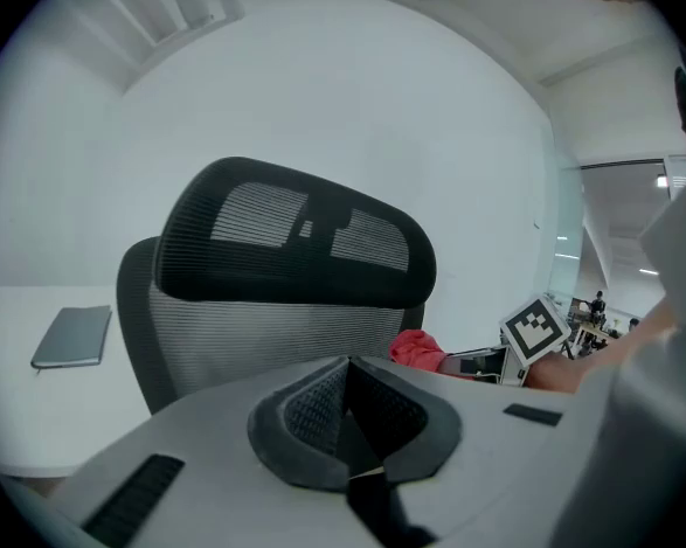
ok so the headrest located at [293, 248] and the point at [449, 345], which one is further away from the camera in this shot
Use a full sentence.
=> Looking at the headrest located at [293, 248] and the point at [449, 345], the one further back is the point at [449, 345].
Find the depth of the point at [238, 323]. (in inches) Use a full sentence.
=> Seen from the camera, the point at [238, 323] lies at a depth of 8.3in.
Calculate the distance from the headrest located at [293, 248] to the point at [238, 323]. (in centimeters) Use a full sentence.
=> As the crow flies, the headrest located at [293, 248] to the point at [238, 323] is 12.3cm.
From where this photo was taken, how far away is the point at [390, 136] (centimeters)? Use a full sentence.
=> The z-distance from the camera to the point at [390, 136] is 49.1cm.
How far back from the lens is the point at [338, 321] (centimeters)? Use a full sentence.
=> Along the camera's viewing axis, the point at [338, 321] is 28.0cm out.
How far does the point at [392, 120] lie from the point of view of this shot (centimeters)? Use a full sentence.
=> From where the picture was taken, the point at [392, 120] is about 48.0cm away.
